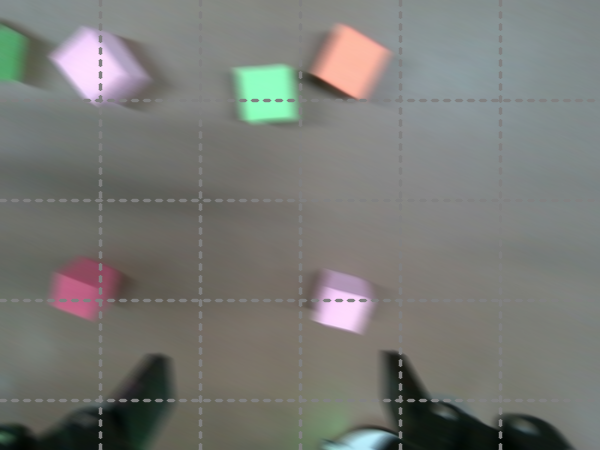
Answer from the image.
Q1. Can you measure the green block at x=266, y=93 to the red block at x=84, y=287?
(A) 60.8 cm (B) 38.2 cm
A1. B

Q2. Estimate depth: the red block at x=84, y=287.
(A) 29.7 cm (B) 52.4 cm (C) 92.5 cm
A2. B

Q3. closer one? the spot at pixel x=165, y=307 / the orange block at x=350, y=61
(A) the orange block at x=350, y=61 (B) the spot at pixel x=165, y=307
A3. A

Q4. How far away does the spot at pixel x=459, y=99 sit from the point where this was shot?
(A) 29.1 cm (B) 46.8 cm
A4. B

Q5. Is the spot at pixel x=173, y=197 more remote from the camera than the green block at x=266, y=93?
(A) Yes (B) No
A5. A

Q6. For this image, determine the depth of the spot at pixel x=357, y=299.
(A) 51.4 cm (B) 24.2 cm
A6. A

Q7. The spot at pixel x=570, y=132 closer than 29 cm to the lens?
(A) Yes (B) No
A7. B

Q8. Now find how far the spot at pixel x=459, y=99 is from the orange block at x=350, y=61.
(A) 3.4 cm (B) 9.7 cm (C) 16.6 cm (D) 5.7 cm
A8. C

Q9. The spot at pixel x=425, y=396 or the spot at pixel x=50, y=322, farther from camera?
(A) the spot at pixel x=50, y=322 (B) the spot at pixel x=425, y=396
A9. A

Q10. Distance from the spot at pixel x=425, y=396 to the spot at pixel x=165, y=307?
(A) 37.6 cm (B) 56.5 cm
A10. B

